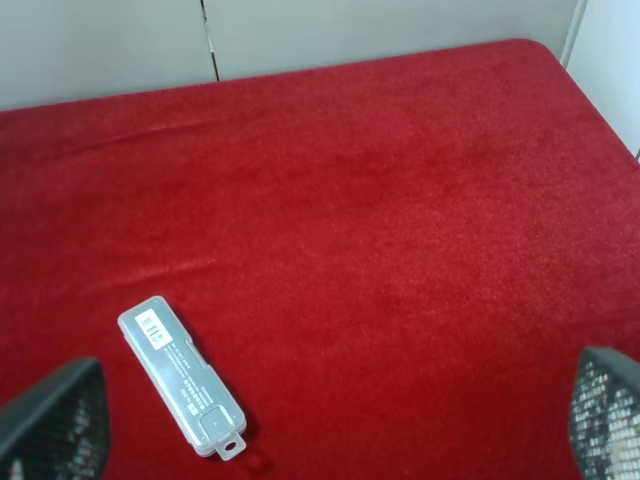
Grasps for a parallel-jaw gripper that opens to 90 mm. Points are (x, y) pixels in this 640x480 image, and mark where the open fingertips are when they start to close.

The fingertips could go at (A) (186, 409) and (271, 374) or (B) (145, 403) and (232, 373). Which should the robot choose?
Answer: B

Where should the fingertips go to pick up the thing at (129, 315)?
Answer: [[144, 404], [222, 357]]

